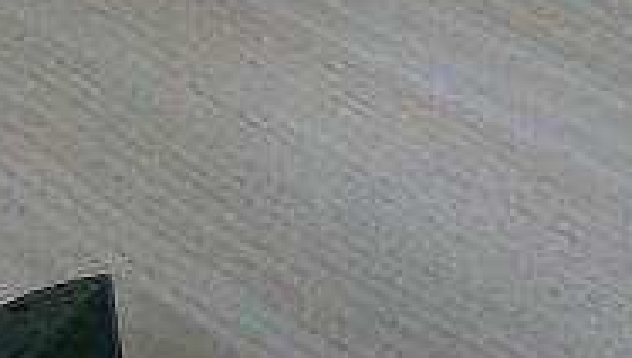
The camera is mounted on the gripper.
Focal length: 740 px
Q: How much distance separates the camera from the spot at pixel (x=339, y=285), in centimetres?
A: Roughly 11 cm from the viewpoint.
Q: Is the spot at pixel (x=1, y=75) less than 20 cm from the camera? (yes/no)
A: Yes.
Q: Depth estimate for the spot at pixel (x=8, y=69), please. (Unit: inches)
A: I'd estimate 5 in.
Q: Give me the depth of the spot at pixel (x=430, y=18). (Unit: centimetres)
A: I'd estimate 13 cm.
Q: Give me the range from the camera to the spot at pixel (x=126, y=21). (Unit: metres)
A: Depth: 0.14 m.
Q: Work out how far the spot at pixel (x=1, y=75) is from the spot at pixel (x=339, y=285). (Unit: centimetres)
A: Straight line: 7 cm.
